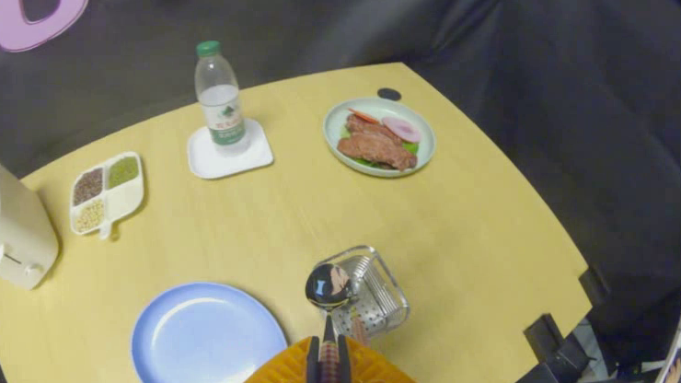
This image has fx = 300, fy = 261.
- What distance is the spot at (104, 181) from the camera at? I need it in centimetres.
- Close to 42.3 centimetres.
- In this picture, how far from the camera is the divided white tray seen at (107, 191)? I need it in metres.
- It's 0.411 metres away.
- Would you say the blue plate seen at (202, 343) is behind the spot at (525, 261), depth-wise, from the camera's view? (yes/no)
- no
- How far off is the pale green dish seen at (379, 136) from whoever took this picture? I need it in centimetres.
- Roughly 53.3 centimetres.
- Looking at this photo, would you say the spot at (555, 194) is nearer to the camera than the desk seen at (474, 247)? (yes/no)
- no
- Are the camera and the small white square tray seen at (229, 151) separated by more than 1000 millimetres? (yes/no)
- no
